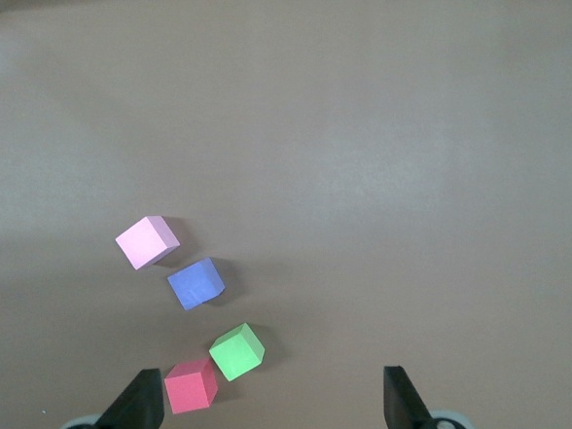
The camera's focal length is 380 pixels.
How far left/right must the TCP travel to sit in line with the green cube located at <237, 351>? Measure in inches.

left: 3.2

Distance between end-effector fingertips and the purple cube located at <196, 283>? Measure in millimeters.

443

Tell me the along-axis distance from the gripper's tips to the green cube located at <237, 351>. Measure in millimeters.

405

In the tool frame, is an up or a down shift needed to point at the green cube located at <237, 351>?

down

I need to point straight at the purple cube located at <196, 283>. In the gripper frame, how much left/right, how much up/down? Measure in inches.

left: 5.7; down: 2.5

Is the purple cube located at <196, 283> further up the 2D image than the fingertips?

yes

